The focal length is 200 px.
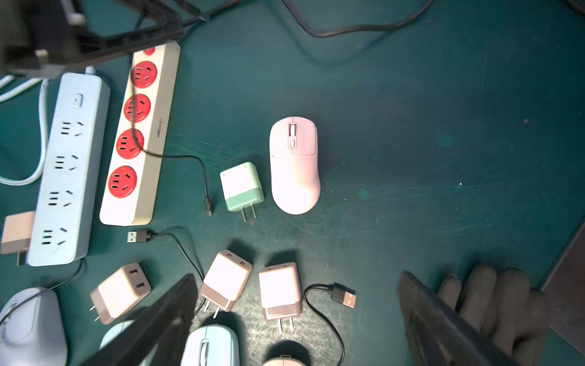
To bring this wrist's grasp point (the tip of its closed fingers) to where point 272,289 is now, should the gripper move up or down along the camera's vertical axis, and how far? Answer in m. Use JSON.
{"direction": "down", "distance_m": 0.068}

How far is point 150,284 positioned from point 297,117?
270mm

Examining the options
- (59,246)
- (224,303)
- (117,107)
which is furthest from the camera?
(117,107)

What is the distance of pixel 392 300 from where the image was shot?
0.233 metres

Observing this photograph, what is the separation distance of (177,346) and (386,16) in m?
0.397

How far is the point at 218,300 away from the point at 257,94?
246 mm

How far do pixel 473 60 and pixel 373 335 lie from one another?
1.144 feet

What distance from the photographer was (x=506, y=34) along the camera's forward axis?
27.9cm

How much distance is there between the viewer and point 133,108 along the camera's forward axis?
0.861ft

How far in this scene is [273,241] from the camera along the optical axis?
0.838 ft

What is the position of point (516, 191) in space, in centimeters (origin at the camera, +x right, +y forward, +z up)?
(26.6, 24.2, -2.1)

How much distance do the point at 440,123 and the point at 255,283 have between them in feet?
0.982

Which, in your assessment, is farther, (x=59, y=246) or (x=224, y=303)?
(x=59, y=246)

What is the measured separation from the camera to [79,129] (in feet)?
0.877

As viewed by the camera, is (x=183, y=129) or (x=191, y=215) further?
(x=183, y=129)

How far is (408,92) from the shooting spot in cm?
27.6

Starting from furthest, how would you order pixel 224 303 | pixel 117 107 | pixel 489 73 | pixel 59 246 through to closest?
pixel 117 107
pixel 489 73
pixel 59 246
pixel 224 303

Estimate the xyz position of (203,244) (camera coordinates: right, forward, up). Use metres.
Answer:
(-0.114, 0.261, -0.085)

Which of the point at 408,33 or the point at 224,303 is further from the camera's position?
the point at 408,33

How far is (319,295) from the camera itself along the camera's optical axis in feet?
0.788

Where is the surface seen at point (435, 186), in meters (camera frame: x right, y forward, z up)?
(0.176, 0.251, -0.016)

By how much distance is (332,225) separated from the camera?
25.3cm

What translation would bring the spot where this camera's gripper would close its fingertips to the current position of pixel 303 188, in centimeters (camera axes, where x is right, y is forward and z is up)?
(0.8, 14.2, 3.4)

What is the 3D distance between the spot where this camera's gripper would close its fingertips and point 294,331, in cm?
18.4

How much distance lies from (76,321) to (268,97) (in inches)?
14.32

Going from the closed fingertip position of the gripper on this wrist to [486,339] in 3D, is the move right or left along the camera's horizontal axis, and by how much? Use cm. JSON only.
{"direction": "right", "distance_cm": 4.5}

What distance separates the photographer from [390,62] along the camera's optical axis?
0.285 meters
